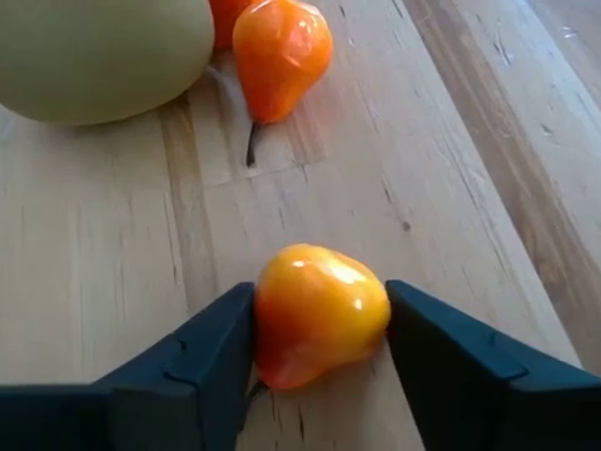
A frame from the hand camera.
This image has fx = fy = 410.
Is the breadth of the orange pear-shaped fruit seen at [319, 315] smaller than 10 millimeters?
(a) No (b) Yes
a
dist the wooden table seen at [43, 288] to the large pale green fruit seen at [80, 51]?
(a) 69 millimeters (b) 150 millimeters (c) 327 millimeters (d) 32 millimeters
a
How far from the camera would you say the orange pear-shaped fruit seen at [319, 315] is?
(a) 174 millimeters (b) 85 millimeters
b
